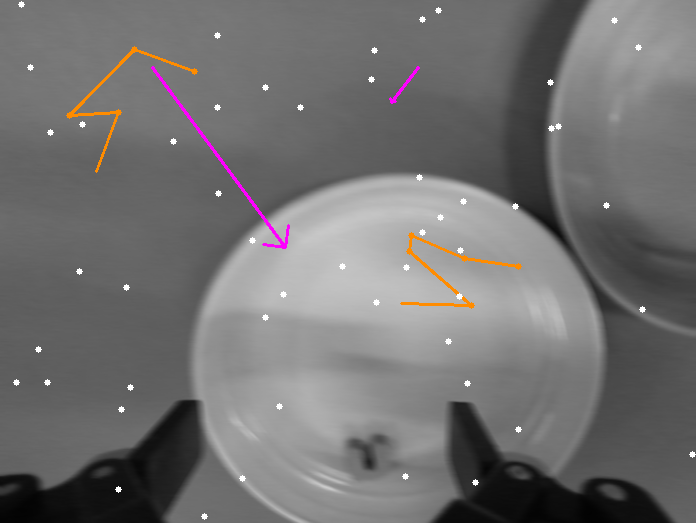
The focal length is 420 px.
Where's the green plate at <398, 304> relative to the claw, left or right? right
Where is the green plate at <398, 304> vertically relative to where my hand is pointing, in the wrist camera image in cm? 3.8 centimeters up
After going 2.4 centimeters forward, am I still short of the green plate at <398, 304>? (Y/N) Y
